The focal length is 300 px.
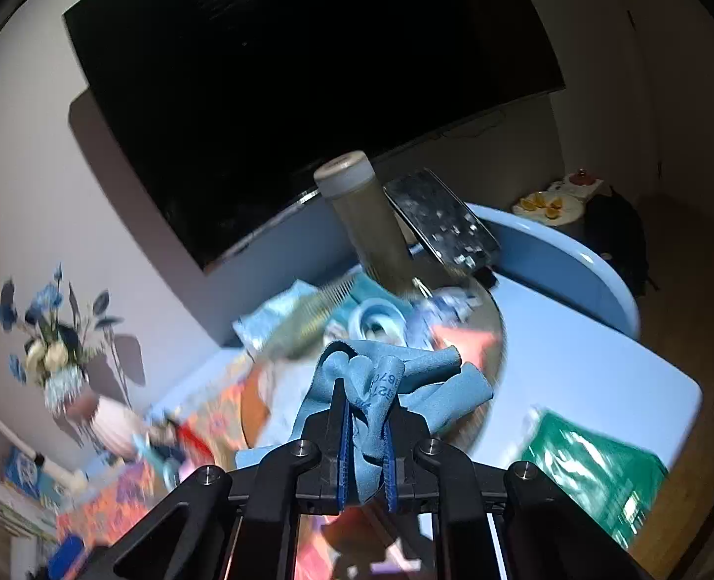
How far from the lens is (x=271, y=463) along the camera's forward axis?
6.9 centimetres

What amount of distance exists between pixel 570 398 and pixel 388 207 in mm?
294

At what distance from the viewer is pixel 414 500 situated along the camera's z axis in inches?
2.39

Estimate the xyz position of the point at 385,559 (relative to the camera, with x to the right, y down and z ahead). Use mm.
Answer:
(22, 211, 169)

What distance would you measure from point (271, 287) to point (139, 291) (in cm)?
25.1

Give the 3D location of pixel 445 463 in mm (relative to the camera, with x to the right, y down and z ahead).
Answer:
(23, 45, 68)

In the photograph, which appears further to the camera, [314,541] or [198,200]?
[198,200]

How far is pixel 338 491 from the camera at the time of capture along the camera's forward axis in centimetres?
6.4

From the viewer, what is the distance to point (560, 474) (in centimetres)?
16.0

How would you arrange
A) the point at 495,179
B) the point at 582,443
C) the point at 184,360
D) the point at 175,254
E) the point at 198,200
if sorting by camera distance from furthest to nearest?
1. the point at 495,179
2. the point at 184,360
3. the point at 175,254
4. the point at 198,200
5. the point at 582,443

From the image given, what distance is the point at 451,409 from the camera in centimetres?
12.4

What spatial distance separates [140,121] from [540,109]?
972 mm

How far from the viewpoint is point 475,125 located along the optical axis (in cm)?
60.0

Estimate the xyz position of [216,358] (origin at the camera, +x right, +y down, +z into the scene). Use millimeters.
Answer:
(-268, 126, 526)

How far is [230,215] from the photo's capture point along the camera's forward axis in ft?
1.24

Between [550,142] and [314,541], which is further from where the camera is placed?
[550,142]

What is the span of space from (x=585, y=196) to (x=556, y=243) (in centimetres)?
66.9

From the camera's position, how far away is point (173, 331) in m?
0.49

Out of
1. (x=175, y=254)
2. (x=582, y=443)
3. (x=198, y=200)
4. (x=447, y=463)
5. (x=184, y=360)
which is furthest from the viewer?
(x=184, y=360)

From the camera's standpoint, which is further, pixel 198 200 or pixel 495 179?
pixel 495 179

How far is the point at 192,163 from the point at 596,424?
522mm

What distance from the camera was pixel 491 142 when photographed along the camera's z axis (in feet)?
2.10

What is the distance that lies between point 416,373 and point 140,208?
0.49 m
